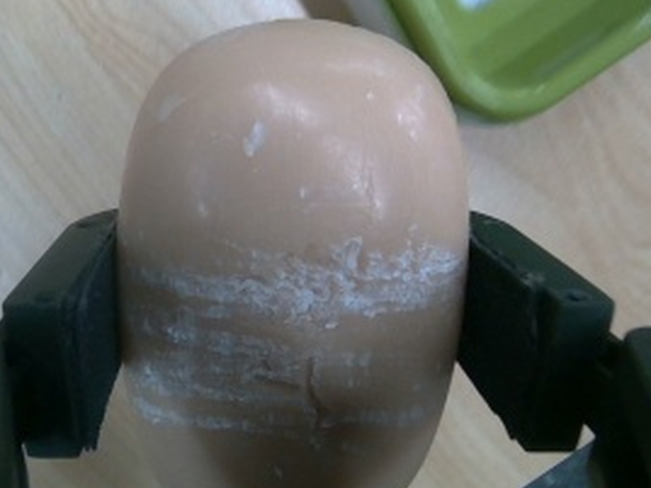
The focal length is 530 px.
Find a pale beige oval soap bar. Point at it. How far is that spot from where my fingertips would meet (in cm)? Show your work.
Where the fingertips would meet: pixel (296, 261), depth ≈ 11.2 cm
Pale beige oval soap bar: pixel (292, 205), depth ≈ 7.2 cm
Forward = object depth - fingertip depth = 7.2 - 11.2 = -4.0 cm
Right of the fingertips ≈ -0.4 cm
Down from the fingertips ≈ -1.0 cm
Straight-line distance = √(forward² + right² + down²) = √((-4.0)² + (-0.4)² + (-1.0)²) = 4.1 cm
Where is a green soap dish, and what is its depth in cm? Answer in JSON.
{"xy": [521, 13], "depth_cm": 13.7}
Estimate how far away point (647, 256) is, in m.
0.168
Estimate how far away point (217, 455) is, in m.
0.084
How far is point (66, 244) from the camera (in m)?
0.084
